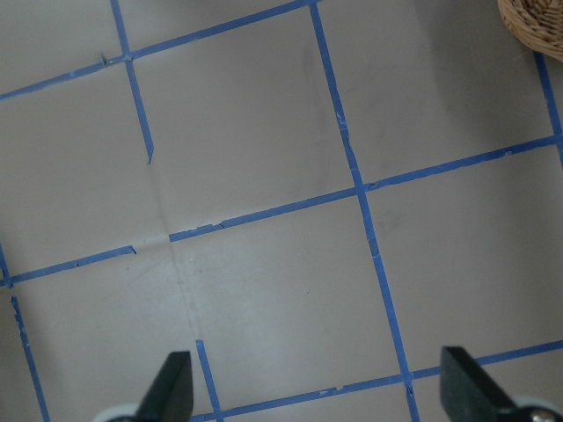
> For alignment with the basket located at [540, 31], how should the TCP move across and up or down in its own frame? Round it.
24 cm to the right / 21 cm up.
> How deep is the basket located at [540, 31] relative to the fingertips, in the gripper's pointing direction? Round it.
Roughly 27 cm.
